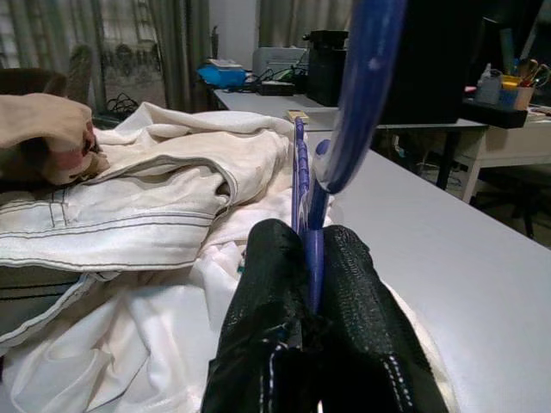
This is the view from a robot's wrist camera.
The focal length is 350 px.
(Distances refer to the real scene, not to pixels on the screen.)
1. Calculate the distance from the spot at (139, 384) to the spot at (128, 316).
Roughly 0.038 m.
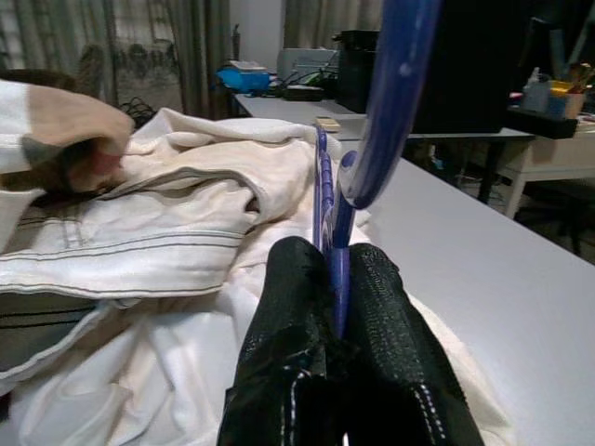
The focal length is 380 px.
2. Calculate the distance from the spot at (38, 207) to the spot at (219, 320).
Roughly 0.123 m.
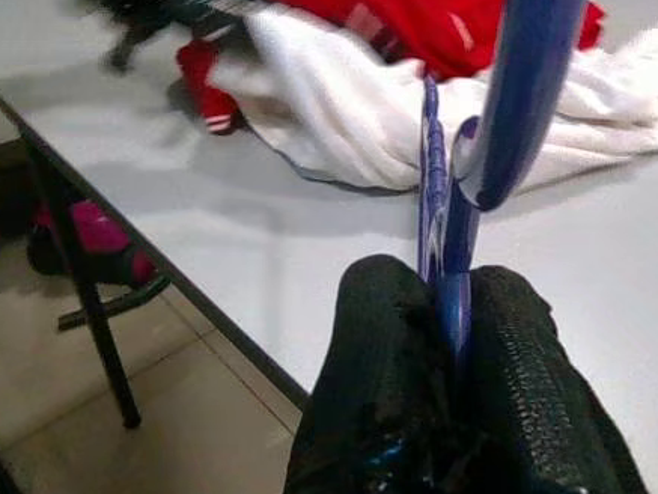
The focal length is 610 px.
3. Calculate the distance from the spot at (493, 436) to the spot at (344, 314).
Roughly 0.024 m.
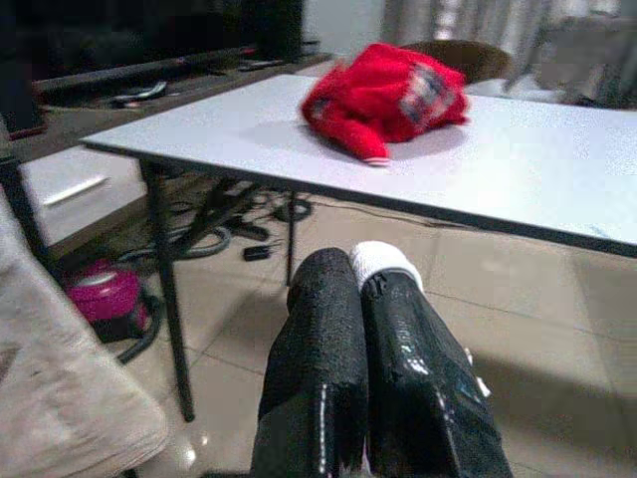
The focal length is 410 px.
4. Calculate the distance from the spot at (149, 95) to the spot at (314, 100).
Roughly 0.656 m.
